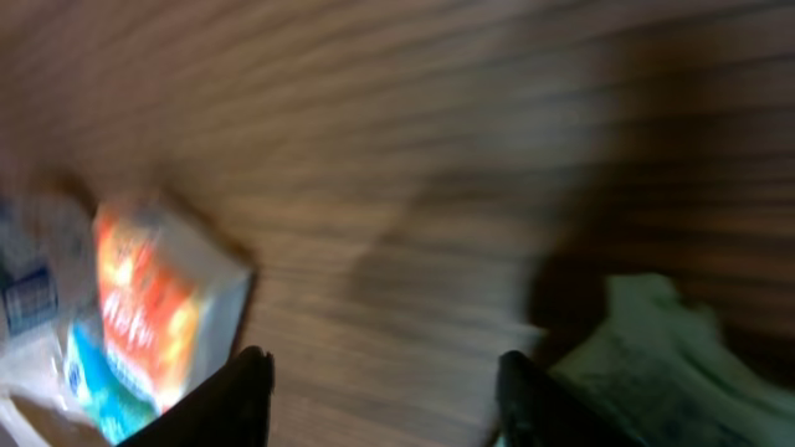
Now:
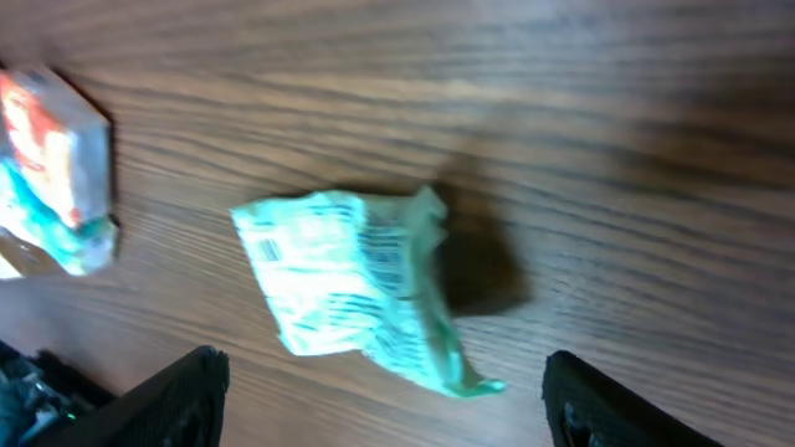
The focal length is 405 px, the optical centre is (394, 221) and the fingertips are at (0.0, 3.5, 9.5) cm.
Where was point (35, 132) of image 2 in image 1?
[147, 301]
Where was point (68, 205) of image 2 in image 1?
[171, 400]
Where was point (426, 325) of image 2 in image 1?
out of view
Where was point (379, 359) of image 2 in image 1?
out of view
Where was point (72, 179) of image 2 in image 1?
[190, 364]
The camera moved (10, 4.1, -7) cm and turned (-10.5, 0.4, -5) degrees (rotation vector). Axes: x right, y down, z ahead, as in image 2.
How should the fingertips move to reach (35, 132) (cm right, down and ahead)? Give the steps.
Match in image 1: (147, 301)
Lens distortion: small
With the camera's turn undone = (147, 301) rotated by (10.5, -0.4, 5) degrees = (144, 204)
Parallax in x = 144 - 35 = 109 px
Pixels from centre = 144 - 394 = -250 px
Depth = (focal length * move right - pixels from centre * move ahead) / parallax = (405 * 10 - (-250) * (-7)) / 109 = (4050 - 1750) / 109 = 2300 / 109 = 21.1 cm
Right of the camera: about -19.0 cm
Down from the camera: about -4.7 cm
From the fingertips = (right, down, depth) - fingertips = (-19.0, -4.7, 21.1) - (0.0, 3.5, 9.5) = (-19.0, -8.2, 11.6) cm
Would the fingertips close on that exact spot? no
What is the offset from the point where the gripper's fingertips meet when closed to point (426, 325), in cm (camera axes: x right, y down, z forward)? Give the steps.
Match in image 1: out of view, so can't triangulate
Depth: about 12.0 cm
Right of the camera = (x - centre x) * depth / focal length = (426 - 394) * 12.0 / 405 = 0.9 cm
Down from the camera = (y - centre y) * depth / focal length = (325 - 221) * 12.0 / 405 = 3.1 cm
From the fingertips = (right, down, depth) - fingertips = (0.9, 3.1, 12.0) - (0.0, 3.5, 9.5) = (0.9, -0.4, 2.5) cm
Would the fingertips close on that exact spot? no
